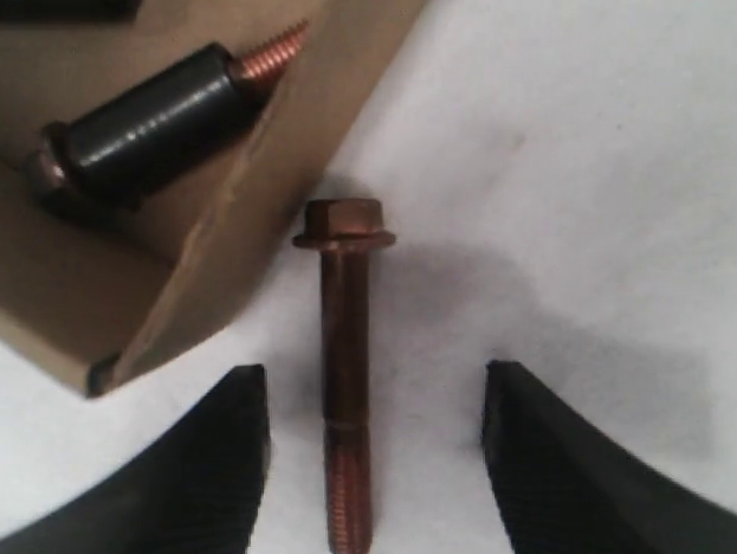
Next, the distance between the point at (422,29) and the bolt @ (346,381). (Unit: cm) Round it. 8 cm or so.
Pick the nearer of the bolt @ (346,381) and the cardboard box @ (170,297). The cardboard box.
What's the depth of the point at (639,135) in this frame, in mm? It's roughly 123 mm from the lens.
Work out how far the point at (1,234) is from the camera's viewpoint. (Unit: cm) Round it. I'd estimate 11 cm.
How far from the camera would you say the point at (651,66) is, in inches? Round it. I'd estimate 5 in.
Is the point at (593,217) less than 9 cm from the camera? no
